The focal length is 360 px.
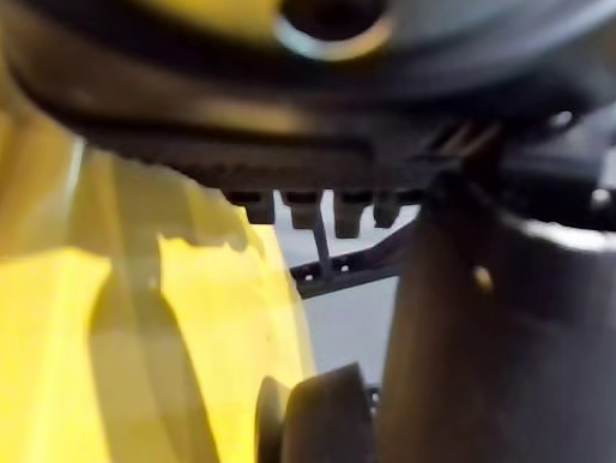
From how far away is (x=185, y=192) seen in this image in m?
0.127

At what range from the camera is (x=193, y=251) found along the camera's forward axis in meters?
0.122

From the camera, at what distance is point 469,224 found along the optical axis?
53 mm

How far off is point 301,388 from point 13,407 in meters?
0.090

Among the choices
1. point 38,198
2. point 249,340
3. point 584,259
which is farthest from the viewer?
point 249,340

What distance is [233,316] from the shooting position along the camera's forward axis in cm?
13.8

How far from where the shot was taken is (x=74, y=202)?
0.245ft

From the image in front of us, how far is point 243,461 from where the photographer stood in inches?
4.50

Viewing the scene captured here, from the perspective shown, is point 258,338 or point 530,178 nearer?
point 530,178

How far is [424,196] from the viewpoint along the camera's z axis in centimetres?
6.6

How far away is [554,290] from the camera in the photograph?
44mm

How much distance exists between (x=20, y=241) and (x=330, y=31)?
62 millimetres

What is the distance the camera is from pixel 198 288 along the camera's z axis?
0.385 feet

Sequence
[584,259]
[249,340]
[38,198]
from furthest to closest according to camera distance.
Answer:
1. [249,340]
2. [38,198]
3. [584,259]

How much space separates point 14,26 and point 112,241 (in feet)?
0.147

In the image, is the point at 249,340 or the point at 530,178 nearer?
the point at 530,178

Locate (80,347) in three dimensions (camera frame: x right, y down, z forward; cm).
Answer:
(-4.9, 2.5, 8.0)

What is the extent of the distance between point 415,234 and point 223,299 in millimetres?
89

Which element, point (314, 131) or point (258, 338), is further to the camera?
point (258, 338)

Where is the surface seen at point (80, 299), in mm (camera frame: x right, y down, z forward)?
(-43, 13, 70)

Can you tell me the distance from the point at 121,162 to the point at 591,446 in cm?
10.9

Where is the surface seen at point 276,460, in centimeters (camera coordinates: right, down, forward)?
(-1.1, 8.3, 12.5)

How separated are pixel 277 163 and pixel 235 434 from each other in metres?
0.095
